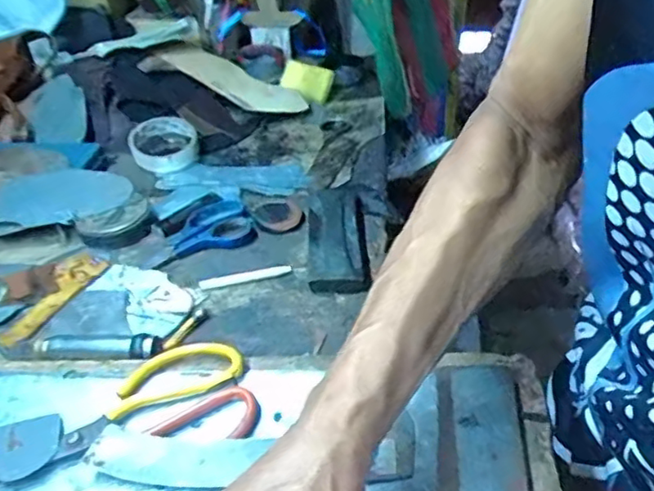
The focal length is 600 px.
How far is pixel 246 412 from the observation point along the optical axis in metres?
0.424

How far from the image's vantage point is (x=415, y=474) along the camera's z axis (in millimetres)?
373

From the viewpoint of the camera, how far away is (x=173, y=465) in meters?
0.394

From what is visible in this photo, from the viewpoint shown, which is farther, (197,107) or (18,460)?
(197,107)

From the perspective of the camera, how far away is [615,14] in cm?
21.9

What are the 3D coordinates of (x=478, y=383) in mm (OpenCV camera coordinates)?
(105, 95, 412)

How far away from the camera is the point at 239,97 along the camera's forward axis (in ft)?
2.855

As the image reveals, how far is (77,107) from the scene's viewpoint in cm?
83.9

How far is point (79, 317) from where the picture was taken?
21.70 inches

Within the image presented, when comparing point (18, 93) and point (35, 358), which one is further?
point (18, 93)

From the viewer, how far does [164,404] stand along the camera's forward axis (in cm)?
43.6

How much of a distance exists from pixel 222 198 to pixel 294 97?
0.997ft

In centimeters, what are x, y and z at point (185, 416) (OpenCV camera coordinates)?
(-9.9, 11.9, 42.7)

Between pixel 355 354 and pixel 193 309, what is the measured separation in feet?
0.866

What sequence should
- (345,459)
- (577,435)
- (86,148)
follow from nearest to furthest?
1. (345,459)
2. (577,435)
3. (86,148)

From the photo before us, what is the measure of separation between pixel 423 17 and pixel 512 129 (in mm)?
720

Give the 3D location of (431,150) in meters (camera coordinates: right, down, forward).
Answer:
(0.177, -0.162, 1.017)

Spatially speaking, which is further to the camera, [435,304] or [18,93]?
[18,93]

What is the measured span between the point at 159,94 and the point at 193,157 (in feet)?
0.474

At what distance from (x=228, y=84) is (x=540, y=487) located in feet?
2.289

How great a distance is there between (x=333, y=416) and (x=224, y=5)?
847 mm

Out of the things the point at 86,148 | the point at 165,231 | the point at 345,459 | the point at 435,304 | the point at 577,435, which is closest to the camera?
the point at 345,459

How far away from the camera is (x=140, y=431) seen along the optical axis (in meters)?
0.416
